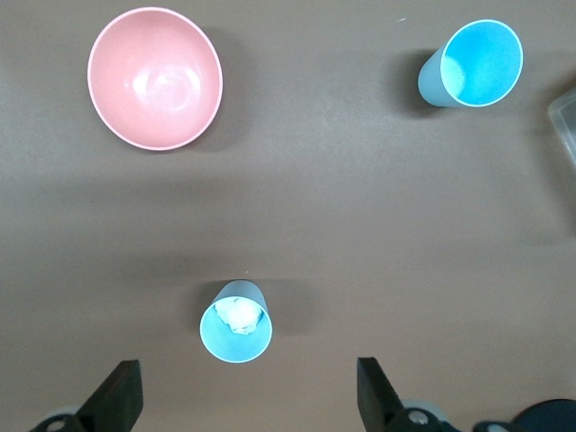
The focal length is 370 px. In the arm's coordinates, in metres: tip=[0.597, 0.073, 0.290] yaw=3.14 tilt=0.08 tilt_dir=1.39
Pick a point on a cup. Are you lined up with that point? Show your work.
Cup: at (473, 71)
Where the gripper would land: (266, 232)
Gap right in the image ~ 0.231 m
Gap up in the image ~ 0.180 m
Image right, in the arm's axes = (cos(yaw), sin(yaw)) = (cos(3.14), sin(3.14)) = (-1.000, 0.002)
Image up, in the arm's axes = (-sin(yaw), cos(yaw)) = (-0.002, -1.000)
Move = gap right * image right + gap up * image up = 0.231 * (-1.000, 0.002) + 0.180 * (-0.002, -1.000) = (-0.231, -0.180) m
New position = tip + move = (0.597, 0.073) + (-0.231, -0.180) = (0.366, -0.107) m
Length of the move = sqrt((-0.231)**2 + (-0.180)**2) = 0.293 m
Lined up (within 0.02 m)? 0.293 >= 0.02, so no
